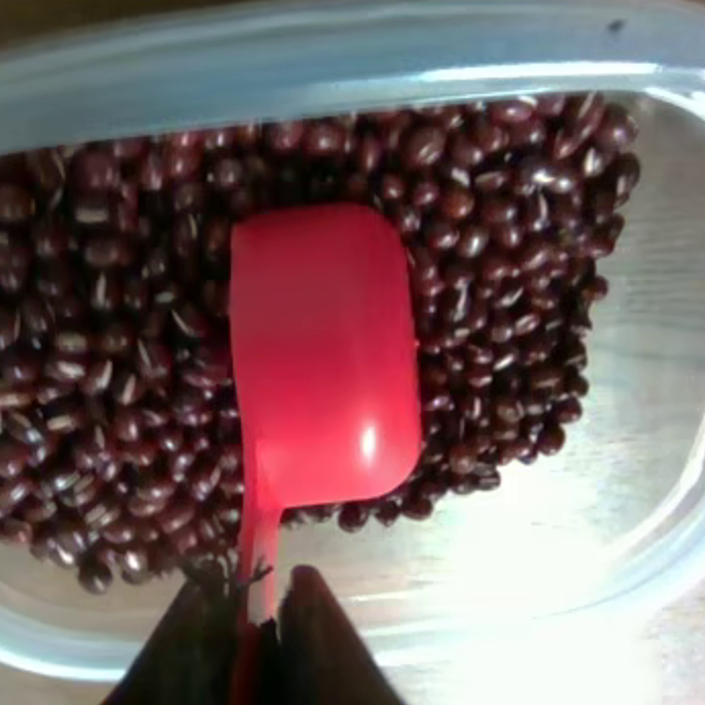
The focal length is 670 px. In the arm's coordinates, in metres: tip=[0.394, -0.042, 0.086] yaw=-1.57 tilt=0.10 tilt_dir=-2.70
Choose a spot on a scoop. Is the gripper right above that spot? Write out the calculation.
Scoop: pixel (321, 330)
Going straight down, the gripper lands at: (258, 489)
Offset right in the picture ~ 0.010 m
Offset up in the picture ~ 0.027 m
Picture right, in the arm's axes = (cos(yaw), sin(yaw)) = (cos(-1.57), sin(-1.57)) = (0.001, -1.000)
Picture up, in the arm's axes = (-sin(yaw), cos(yaw)) = (1.000, 0.001)
Move = offset right * picture right + offset up * picture up = 0.010 * (0.001, -1.000) + 0.027 * (1.000, 0.001) = (0.027, -0.010) m
New position = tip + move = (0.394, -0.042) + (0.027, -0.010) = (0.421, -0.052) m
Length of the move = sqrt(0.027**2 + (-0.010)**2) = 0.029 m
Lined up (within 0.02 m)? 0.029 >= 0.02, so no
